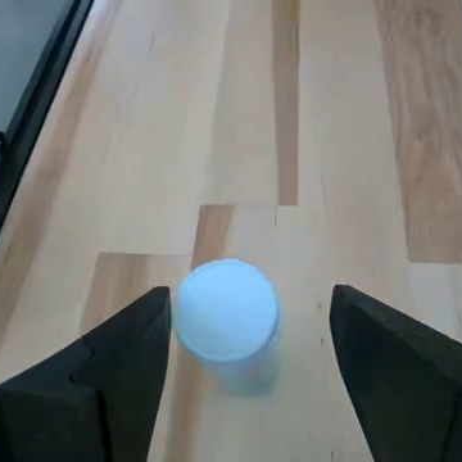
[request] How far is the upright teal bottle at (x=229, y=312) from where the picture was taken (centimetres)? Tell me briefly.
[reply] 10.4 cm, roughly.
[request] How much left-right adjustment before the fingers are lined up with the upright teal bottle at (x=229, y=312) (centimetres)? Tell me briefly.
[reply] From here, 0.7 cm left.
